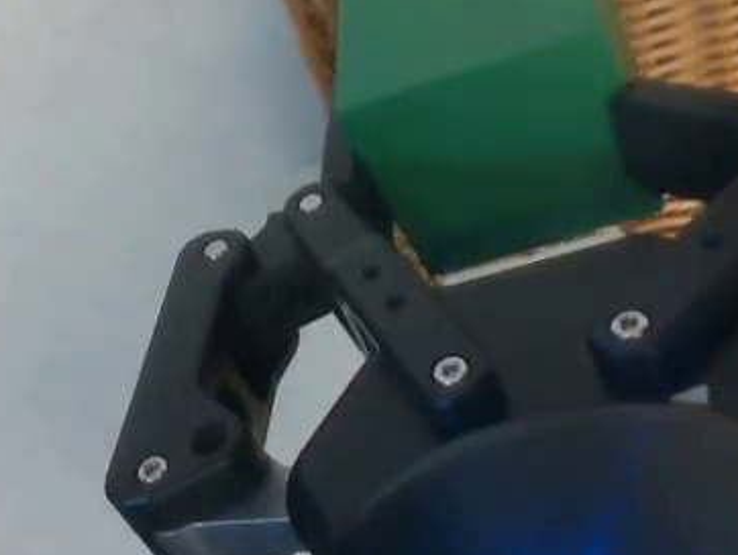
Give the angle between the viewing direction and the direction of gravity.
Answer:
42 degrees
